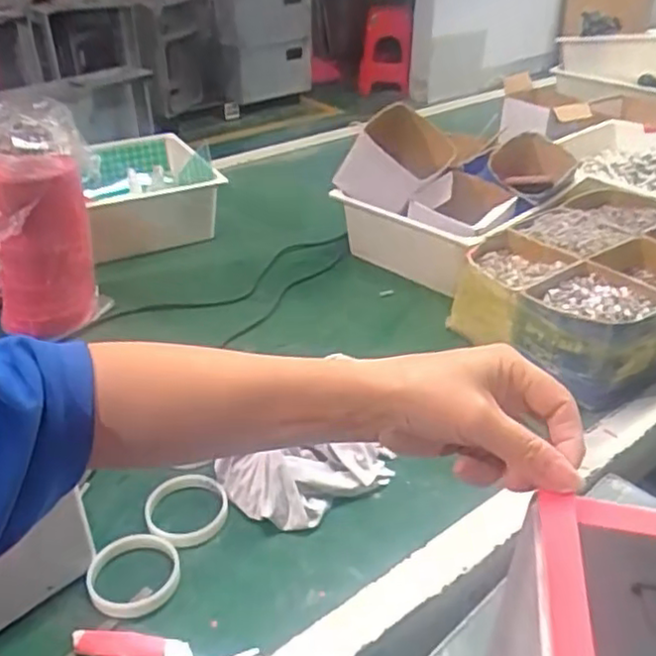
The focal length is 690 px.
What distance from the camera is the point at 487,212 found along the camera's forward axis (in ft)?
3.517

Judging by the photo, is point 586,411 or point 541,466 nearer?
point 541,466

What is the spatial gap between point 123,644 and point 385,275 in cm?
71.0

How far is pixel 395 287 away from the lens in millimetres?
1109

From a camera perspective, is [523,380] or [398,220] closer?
[523,380]

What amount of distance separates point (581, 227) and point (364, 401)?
812 mm

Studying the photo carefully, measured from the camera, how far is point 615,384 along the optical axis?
86.3cm

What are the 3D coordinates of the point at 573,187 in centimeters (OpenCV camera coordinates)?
(41.4, -23.7, 116.4)

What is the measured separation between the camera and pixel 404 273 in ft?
3.671

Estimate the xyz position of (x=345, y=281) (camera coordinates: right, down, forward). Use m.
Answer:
(0.028, -0.076, 1.133)

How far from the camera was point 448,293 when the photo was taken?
3.435 ft

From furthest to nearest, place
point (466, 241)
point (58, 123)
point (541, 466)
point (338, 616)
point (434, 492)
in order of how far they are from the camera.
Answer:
point (466, 241) > point (58, 123) > point (434, 492) > point (338, 616) > point (541, 466)

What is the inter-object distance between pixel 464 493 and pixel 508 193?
54.0 cm

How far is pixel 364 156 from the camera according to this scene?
1.025m

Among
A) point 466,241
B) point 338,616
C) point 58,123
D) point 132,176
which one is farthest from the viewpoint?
point 132,176

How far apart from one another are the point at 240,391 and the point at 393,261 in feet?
2.580

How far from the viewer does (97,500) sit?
71.9 cm

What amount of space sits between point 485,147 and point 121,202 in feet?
2.160

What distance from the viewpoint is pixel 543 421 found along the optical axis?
1.118 feet

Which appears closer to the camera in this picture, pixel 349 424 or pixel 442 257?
pixel 349 424

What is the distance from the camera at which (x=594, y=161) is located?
1.366 m

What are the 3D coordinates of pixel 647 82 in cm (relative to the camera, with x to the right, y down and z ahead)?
(80.0, -61.4, 172.6)

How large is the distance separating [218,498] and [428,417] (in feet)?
1.522
